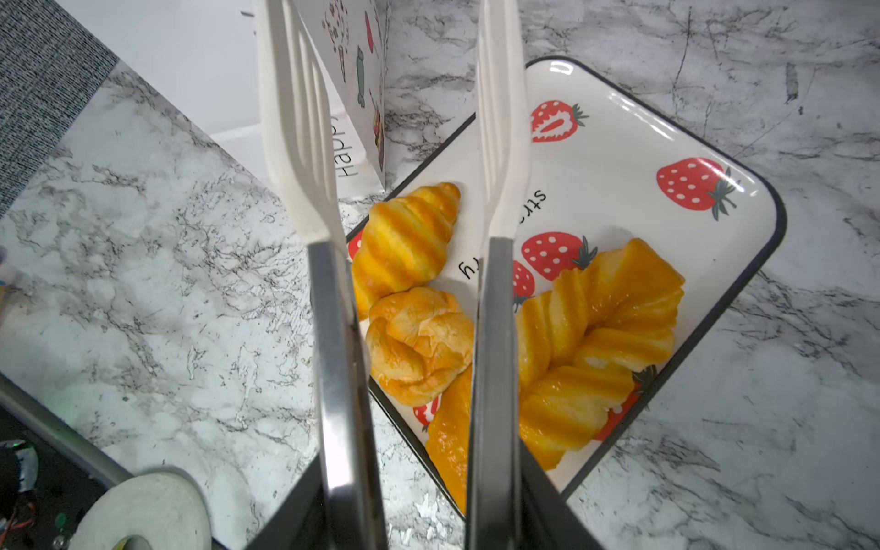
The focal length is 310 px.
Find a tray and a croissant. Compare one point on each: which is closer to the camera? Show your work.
Tray: pixel (609, 151), depth: about 29.9 cm
Croissant: pixel (408, 232), depth: about 25.4 cm
Depths: 25.4 < 29.9
Closer: croissant
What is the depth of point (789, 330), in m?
0.24
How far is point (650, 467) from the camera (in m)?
0.23
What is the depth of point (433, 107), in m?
0.35
